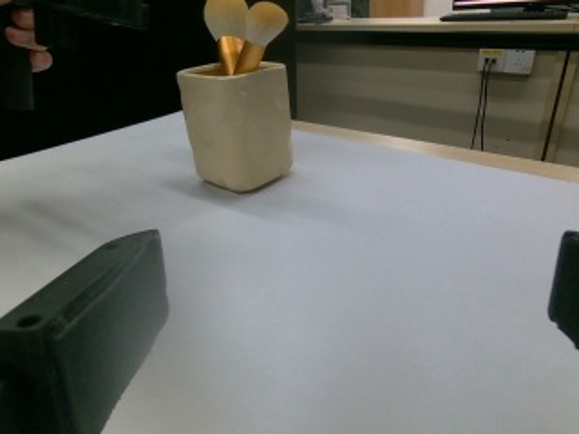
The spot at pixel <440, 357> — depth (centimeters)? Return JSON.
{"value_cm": 19.3}
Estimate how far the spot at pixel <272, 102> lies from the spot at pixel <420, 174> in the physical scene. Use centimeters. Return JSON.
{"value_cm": 16.3}
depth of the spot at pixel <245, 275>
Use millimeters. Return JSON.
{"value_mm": 267}
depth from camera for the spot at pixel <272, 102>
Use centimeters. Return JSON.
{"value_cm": 36.1}
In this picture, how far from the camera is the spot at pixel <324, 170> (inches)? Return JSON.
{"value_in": 16.4}
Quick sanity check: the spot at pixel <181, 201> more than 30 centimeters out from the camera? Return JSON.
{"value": true}
